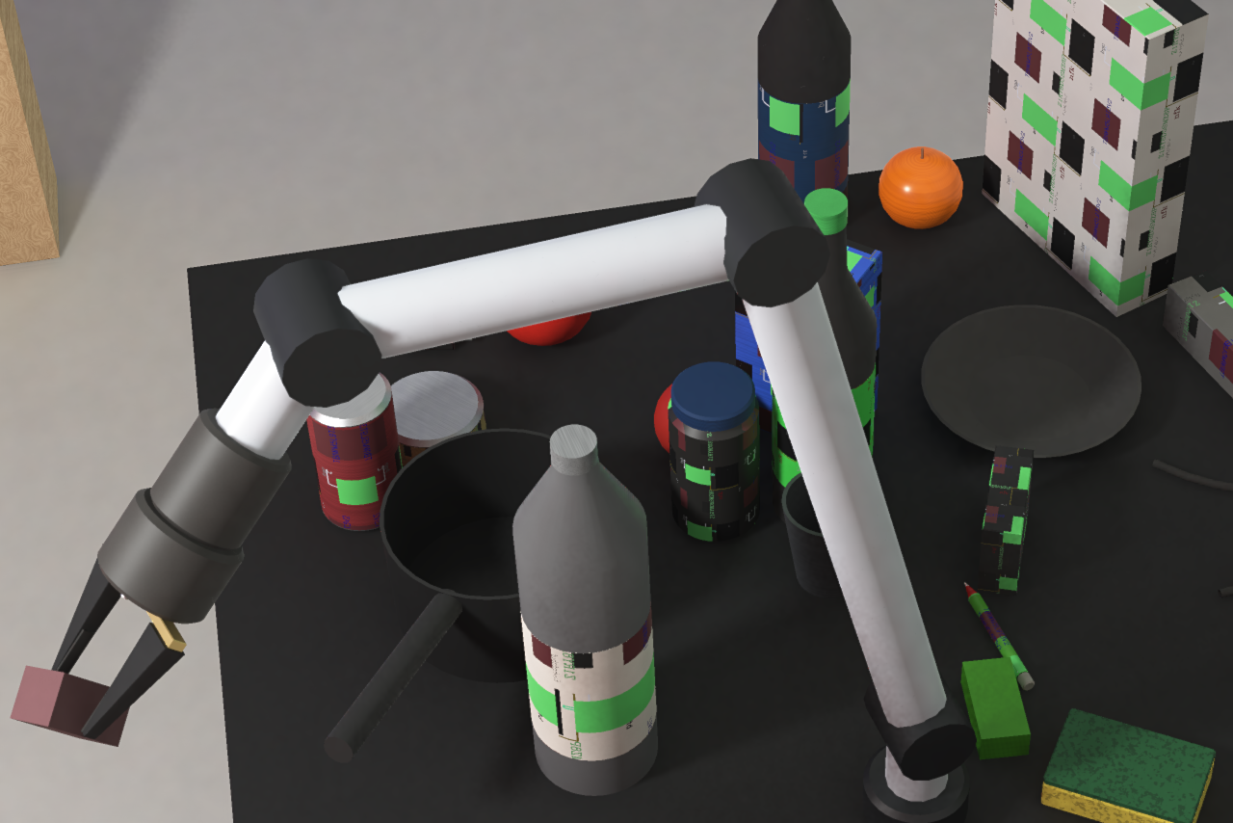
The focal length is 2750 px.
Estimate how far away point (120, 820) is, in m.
2.762
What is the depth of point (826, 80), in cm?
221.9
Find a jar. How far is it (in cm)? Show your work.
Position in the image: (714, 451)
Edge pixels: (712, 361), (715, 541)
Span in pixels = √((715 - 712)² + (541 - 361)²) = 180 px
Real span ≈ 14.3 cm
Distance from the camera = focal length · real span / span in pixels = 2750 · 14.3 / 180 = 218.5 cm
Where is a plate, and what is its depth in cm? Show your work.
Position in the image: (1031, 380)
Edge pixels: (923, 363), (1140, 397)
Span in pixels = √((1140 - 923)² + (397 - 363)²) = 220 px
Real span ≈ 17.2 cm
Distance from the camera = focal length · real span / span in pixels = 2750 · 17.2 / 220 = 215.0 cm
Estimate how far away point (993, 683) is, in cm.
196.0
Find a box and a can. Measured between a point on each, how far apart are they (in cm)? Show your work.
Box: at (1005, 520), depth ≈ 200.9 cm
Can: at (355, 456), depth ≈ 205.9 cm
Gap across the image ≈ 48.1 cm
Depth gap = 205.9 - 200.9 = 5.0 cm
Straight-line distance = √(gap across the image² + depth gap²) = √(48.1² + 5.0²) = 48.4 cm
